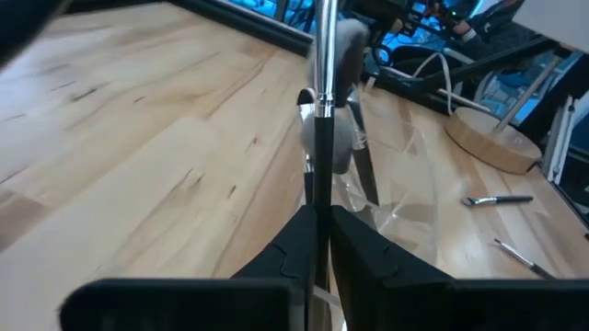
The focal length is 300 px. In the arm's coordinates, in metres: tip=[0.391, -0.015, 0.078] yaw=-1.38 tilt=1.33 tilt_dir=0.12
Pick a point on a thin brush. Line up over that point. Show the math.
Thin brush: at (321, 119)
Where the gripper would land: (323, 220)
Error right in the picture ≈ -0.011 m
Error up in the picture ≈ 0.012 m
Picture right, in the arm's axes = (cos(yaw), sin(yaw)) = (cos(-1.38), sin(-1.38)) = (0.190, -0.982)
Picture up, in the arm's axes = (-sin(yaw), cos(yaw)) = (0.982, 0.190)
Move = error right · picture right + error up · picture up = -0.011 · (0.190, -0.982) + 0.012 · (0.982, 0.190) = (0.010, 0.013) m
New position = tip + move = (0.391, -0.015) + (0.010, 0.013) = (0.401, -0.002) m
Distance to move = √(0.010² + 0.013²) = 0.016 m
Already lined up (within 0.02 m)? 0.016 < 0.02, so yes
